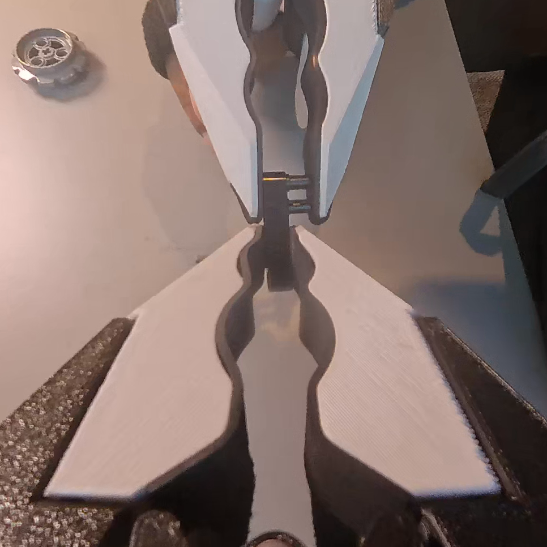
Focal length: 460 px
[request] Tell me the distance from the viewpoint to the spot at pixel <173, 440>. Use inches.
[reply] 2.8 inches
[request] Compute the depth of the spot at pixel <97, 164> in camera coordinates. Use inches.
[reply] 9.6 inches
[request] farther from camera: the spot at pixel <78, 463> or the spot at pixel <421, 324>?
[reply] the spot at pixel <421, 324>
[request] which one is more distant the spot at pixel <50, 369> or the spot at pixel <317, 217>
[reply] the spot at pixel <50, 369>
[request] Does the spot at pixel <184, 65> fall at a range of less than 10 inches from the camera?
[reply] yes
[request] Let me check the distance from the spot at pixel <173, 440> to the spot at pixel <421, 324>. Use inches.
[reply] 2.1 inches
